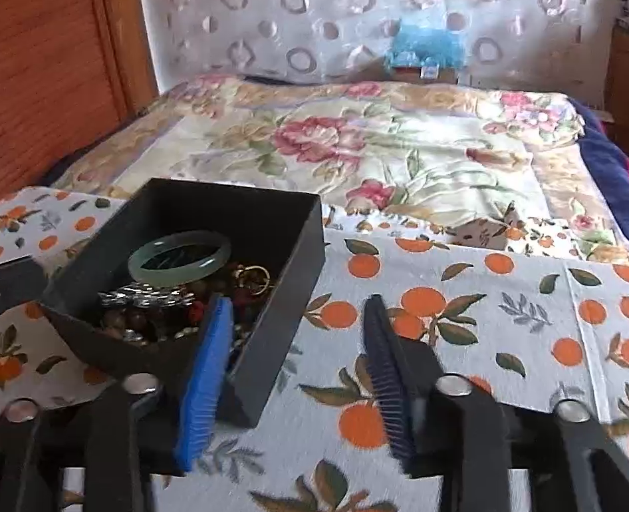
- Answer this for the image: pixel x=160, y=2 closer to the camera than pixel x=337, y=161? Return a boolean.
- False
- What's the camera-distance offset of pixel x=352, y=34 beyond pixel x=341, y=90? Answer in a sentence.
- The depth of pixel x=352, y=34 minus the depth of pixel x=341, y=90 comes out to 51.2 centimeters.
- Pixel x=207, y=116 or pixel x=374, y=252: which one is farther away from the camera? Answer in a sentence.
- From the camera's viewpoint, the farther of pixel x=207, y=116 and pixel x=374, y=252 is pixel x=207, y=116.
